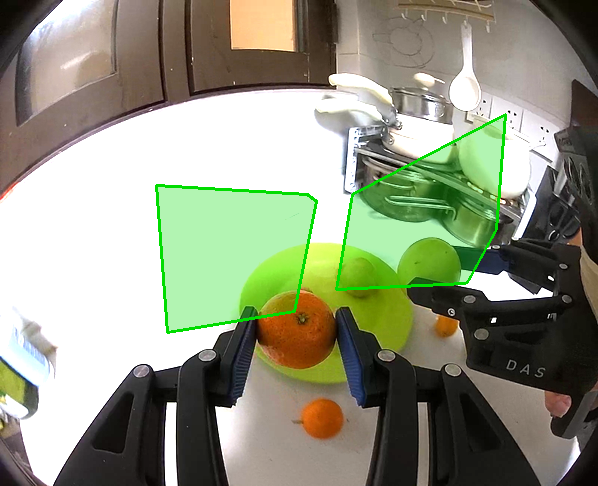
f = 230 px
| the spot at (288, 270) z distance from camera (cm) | 33.9 |
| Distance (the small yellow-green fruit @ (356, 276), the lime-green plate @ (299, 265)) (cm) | 9.6 |
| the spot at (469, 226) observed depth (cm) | 37.4 |
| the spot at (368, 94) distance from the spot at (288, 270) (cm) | 45.4 |
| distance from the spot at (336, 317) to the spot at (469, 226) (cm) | 43.6 |
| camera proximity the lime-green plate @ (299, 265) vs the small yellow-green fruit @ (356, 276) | small yellow-green fruit |
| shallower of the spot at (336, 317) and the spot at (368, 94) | spot at (336, 317) |
